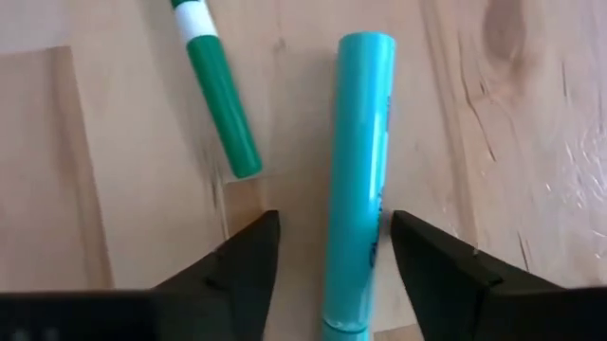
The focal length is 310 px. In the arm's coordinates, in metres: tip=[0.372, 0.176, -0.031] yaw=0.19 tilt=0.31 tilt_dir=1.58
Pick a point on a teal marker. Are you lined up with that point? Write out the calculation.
Teal marker: pixel (356, 180)
Spot straight below the gripper: (338, 222)
Error right in the image ≈ -0.002 m
Error up in the image ≈ 0.019 m
Image right, in the arm's axes = (cos(yaw), sin(yaw)) = (cos(0.19), sin(0.19)) = (0.982, 0.189)
Image up, in the arm's axes = (-sin(yaw), cos(yaw)) = (-0.189, 0.982)
Move = error right · image right + error up · image up = -0.002 · (0.982, 0.189) + 0.019 · (-0.189, 0.982) = (-0.006, 0.018) m
New position = tip + move = (0.372, 0.176) + (-0.006, 0.018) = (0.366, 0.194) m
Distance to move = √((-0.006)² + 0.018²) = 0.019 m
Lined up (within 0.02 m)? 0.019 < 0.02, so yes
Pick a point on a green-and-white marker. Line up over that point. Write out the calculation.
Green-and-white marker: pixel (218, 90)
Spot straight below the gripper: (338, 222)
Error right in the image ≈ -0.035 m
Error up in the image ≈ 0.040 m
Image right, in the arm's axes = (cos(yaw), sin(yaw)) = (cos(0.19), sin(0.19)) = (0.982, 0.189)
Image up, in the arm's axes = (-sin(yaw), cos(yaw)) = (-0.189, 0.982)
Move = error right · image right + error up · image up = -0.035 · (0.982, 0.189) + 0.040 · (-0.189, 0.982) = (-0.042, 0.033) m
New position = tip + move = (0.372, 0.176) + (-0.042, 0.033) = (0.330, 0.209) m
Distance to move = √((-0.042)² + 0.033²) = 0.053 m
Lined up already (within 0.02 m)? 0.053 ≥ 0.02, so no
